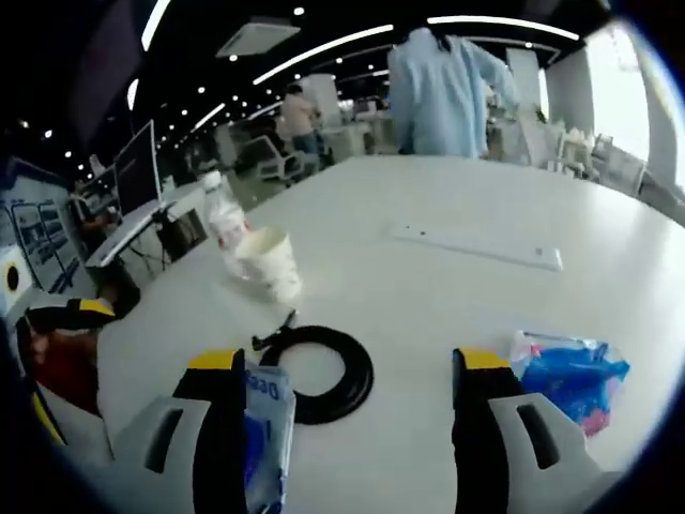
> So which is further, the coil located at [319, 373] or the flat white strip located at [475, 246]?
flat white strip
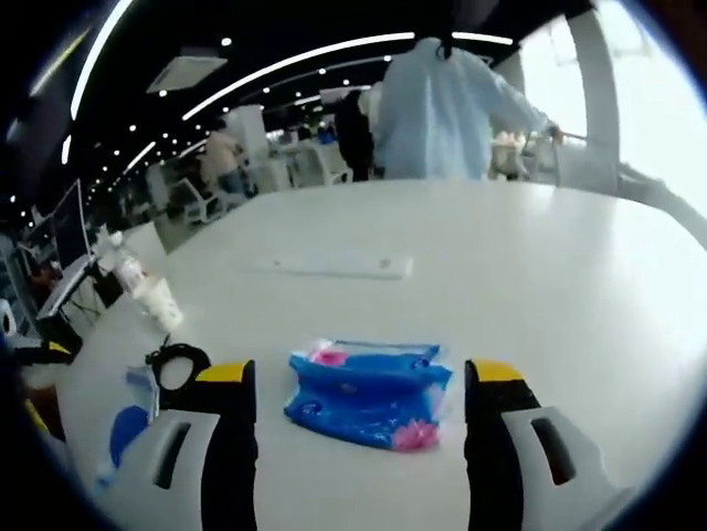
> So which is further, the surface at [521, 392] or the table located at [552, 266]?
table located at [552, 266]
